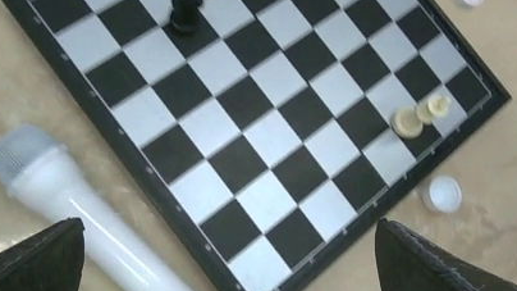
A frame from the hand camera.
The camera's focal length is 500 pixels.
Prompt: To look directly at the long white tube, should a person facing the camera head-on turn left or right?
Response: right

Prompt: After spinning the image a half circle, would the long white tube lie left or right of centre?
Response: right

